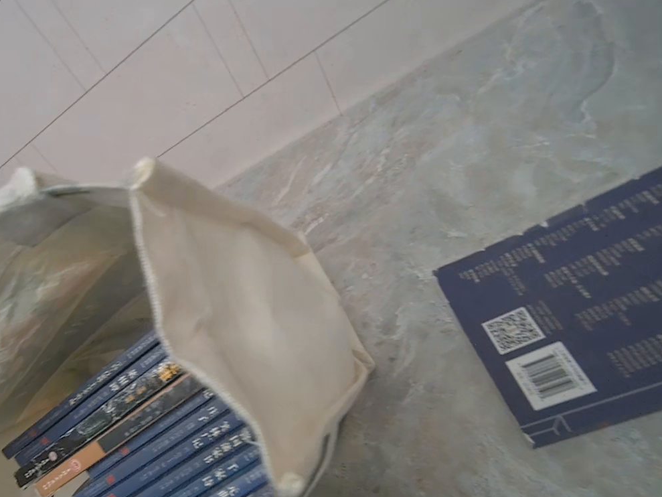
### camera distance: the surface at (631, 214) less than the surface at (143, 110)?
Yes.

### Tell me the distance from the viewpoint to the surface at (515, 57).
Approx. 0.52m.

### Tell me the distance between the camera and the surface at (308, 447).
Approx. 0.17m.

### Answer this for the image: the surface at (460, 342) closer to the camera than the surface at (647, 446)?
No.

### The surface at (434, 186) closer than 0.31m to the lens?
No.

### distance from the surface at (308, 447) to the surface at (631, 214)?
Approx. 0.28m.

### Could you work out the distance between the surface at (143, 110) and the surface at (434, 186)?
Approx. 0.39m.

